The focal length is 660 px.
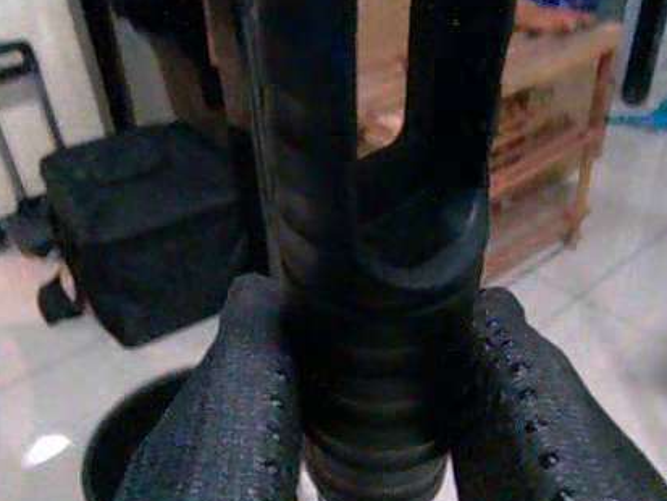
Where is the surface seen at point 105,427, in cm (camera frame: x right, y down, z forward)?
(-26.7, 20.6, 75.7)

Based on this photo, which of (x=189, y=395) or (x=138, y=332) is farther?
(x=138, y=332)

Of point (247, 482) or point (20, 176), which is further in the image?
point (20, 176)

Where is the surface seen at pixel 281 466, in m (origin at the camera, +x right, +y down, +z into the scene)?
(-0.005, 0.021, 0.062)

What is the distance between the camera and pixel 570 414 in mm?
69

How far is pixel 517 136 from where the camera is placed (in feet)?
4.003

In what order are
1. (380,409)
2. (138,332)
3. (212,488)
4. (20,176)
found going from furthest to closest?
(20,176), (138,332), (380,409), (212,488)

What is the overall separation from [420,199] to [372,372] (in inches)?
0.84

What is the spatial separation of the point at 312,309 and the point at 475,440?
0.089 feet

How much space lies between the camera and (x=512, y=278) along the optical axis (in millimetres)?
1282

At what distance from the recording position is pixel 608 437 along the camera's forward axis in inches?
2.62

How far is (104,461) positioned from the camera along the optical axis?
742 mm

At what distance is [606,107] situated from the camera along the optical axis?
121.4 centimetres

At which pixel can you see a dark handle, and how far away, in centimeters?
(364, 282), 6.8 centimeters

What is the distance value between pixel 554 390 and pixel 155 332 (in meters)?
1.196

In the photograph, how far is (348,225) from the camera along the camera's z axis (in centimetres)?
6.6

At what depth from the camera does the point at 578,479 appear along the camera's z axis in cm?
6.1

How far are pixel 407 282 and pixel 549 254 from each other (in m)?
1.335
